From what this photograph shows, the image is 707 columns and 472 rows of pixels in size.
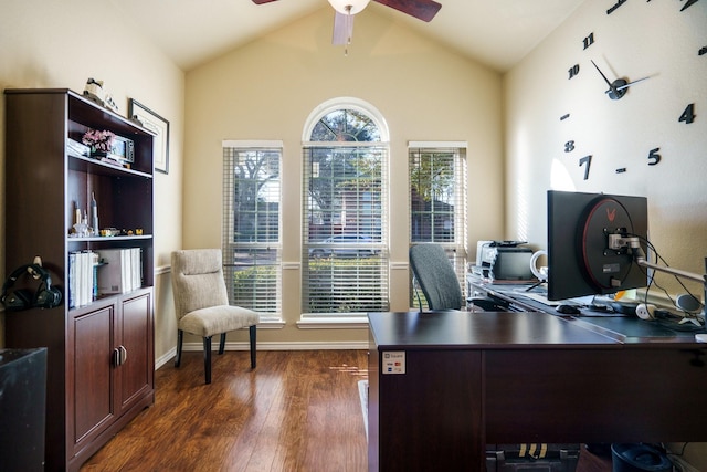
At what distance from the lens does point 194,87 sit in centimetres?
356

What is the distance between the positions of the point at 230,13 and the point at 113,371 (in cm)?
287

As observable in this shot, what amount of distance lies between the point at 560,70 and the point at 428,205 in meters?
1.60

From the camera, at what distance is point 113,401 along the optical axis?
208 cm

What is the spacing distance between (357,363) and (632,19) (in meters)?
3.14

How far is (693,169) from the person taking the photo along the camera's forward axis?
5.65ft

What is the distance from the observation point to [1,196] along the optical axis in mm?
1692

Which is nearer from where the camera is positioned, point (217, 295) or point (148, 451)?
point (148, 451)

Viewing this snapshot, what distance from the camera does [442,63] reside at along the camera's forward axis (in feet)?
12.0

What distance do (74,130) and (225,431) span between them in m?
2.05

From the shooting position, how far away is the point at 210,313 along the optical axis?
2.96 metres

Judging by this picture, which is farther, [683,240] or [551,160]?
[551,160]

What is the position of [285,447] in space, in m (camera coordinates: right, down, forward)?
(-0.39, 1.21, 2.02)

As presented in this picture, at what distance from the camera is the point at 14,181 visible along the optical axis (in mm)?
1703

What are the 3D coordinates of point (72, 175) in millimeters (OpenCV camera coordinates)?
(-1717, -371, 2150)

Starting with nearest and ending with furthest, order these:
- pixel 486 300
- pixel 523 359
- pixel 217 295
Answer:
pixel 523 359, pixel 486 300, pixel 217 295

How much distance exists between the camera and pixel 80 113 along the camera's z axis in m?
2.05

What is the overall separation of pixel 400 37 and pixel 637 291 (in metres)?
3.10

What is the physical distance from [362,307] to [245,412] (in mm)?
1614

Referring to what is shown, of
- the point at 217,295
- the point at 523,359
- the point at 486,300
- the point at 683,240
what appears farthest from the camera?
the point at 217,295

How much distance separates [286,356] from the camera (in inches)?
135

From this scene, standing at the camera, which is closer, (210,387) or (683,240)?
(683,240)

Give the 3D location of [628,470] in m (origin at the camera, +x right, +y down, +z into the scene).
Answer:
(1.26, 1.07, 1.61)
